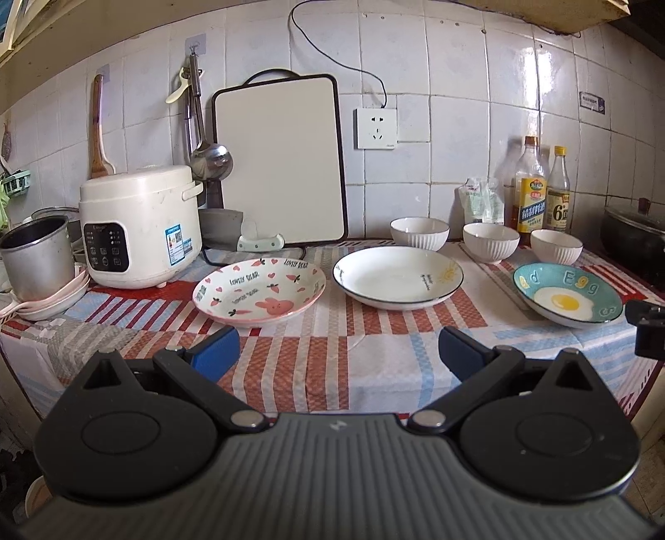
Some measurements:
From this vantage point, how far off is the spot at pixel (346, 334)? roughly 38.1 centimeters
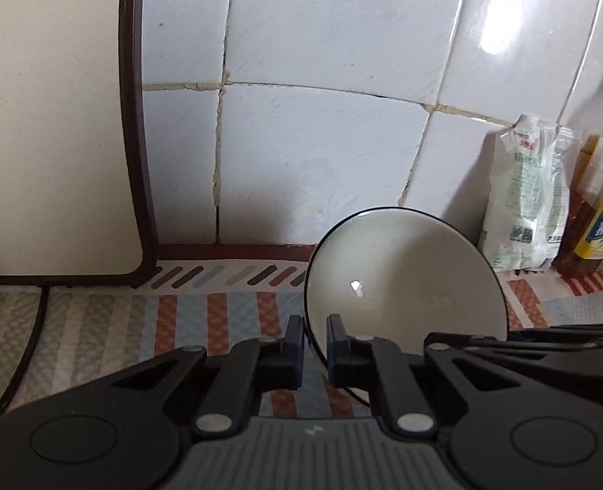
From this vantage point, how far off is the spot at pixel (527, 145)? roughly 24.5 centimeters
